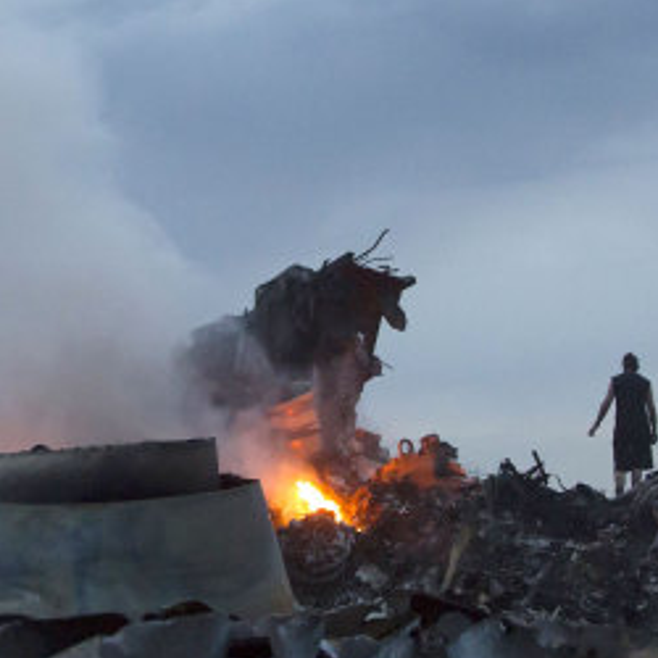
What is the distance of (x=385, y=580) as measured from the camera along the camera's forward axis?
43.9 feet

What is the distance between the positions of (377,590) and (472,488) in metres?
2.93

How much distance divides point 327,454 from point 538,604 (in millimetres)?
5132

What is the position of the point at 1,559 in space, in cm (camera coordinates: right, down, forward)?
(-162, 115, 625)

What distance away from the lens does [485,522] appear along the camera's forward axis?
575 inches

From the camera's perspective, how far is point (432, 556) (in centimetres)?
1392

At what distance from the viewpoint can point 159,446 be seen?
6502mm

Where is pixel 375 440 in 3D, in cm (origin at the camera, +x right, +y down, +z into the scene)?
(58, 150, 1744)

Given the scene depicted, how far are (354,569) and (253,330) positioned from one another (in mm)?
5045

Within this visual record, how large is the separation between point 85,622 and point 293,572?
30.6ft

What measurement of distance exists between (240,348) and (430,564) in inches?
211

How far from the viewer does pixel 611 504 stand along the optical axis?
14980 millimetres

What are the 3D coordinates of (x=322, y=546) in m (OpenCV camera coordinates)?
(-0.09, 2.32, 13.83)

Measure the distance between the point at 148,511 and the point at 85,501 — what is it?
0.35 m

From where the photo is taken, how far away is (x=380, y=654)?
169 inches

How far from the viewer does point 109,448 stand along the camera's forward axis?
6453 millimetres

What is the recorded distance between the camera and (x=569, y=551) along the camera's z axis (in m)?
13.6

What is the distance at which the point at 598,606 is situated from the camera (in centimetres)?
1223
